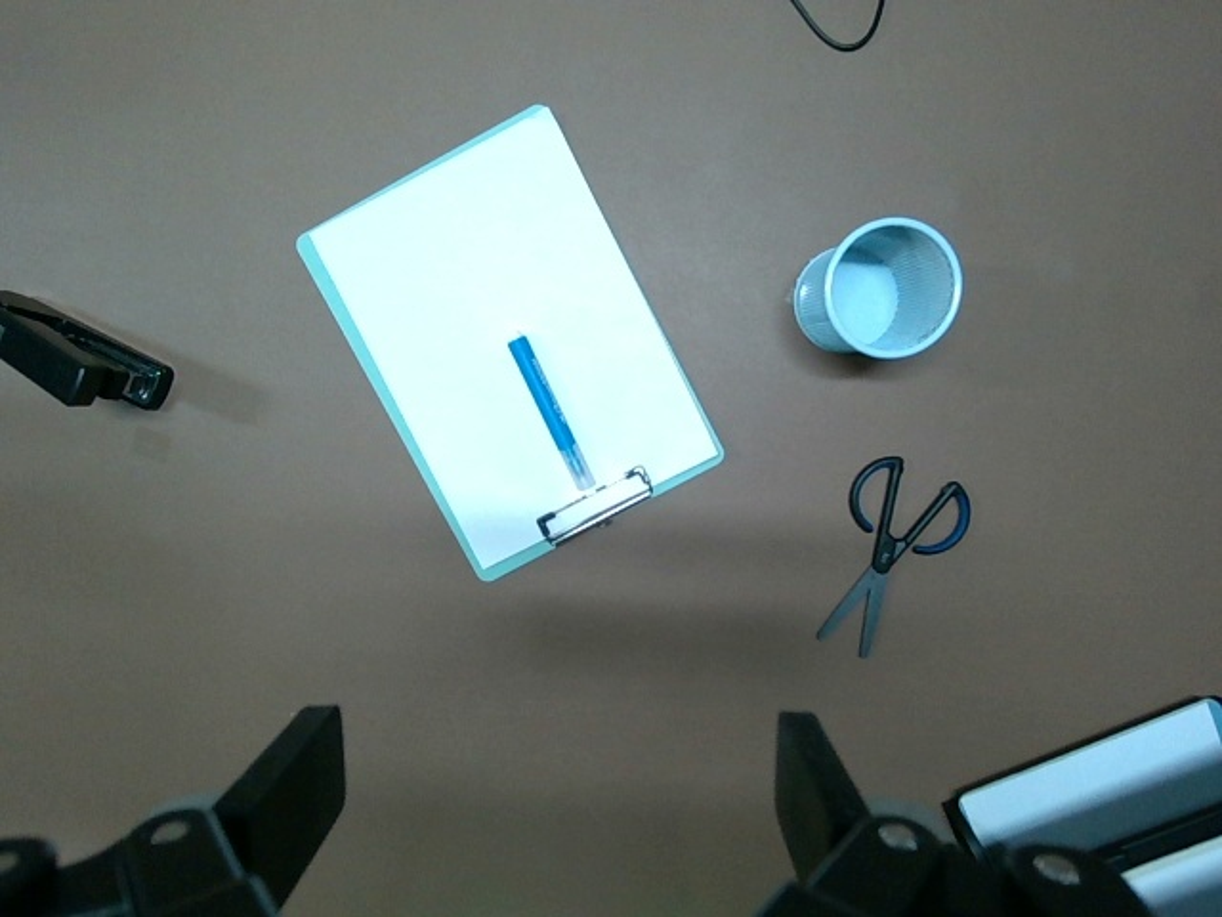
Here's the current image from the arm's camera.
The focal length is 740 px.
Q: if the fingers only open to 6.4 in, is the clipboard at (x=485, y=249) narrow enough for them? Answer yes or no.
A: no
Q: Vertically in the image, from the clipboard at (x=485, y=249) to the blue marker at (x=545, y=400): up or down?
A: down
